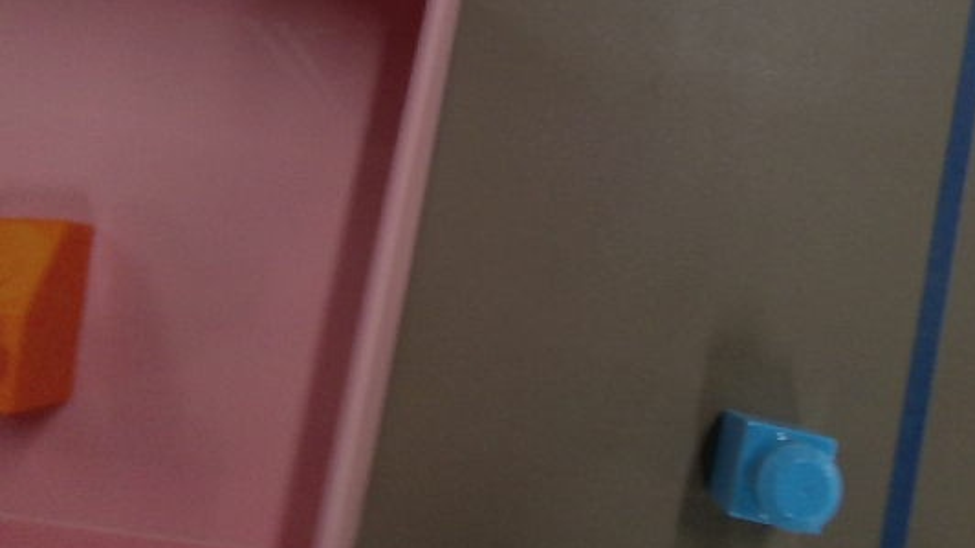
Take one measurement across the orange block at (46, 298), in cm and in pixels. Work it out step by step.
Actual size: about 6.3 cm
Endpoints: (46, 220), (46, 405)
Apparent size = 405 - 220 = 185 px
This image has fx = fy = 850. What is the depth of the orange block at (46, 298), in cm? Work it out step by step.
Distance from the camera = focal length * actual size / apparent size = 850 * 6.3 / 185 = 28.9 cm
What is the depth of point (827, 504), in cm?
26.2
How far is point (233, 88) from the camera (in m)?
0.323
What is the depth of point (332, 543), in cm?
21.7
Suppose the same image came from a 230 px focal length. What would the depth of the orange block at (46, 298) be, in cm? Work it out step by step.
Distance from the camera = focal length * actual size / apparent size = 230 * 6.3 / 185 = 7.8 cm
